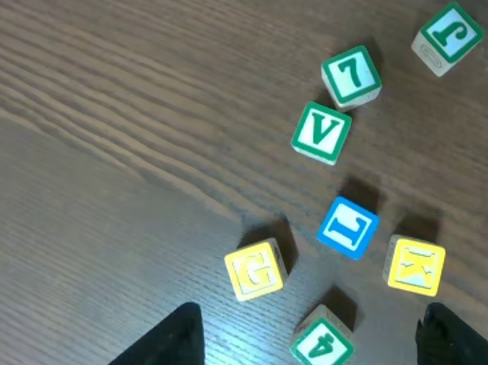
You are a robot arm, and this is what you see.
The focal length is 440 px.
The side of the gripper that the blue cube located at [350, 225] is on is the right.
The camera sees the blue cube located at [350, 225] at a depth of 26.4cm.
I need to move sideways to line up with the yellow block located at [255, 263], and the move is 3.1cm to the left.
Along the gripper's pointing direction, the yellow block located at [255, 263] lies ahead of the fingertips by 14.5cm.
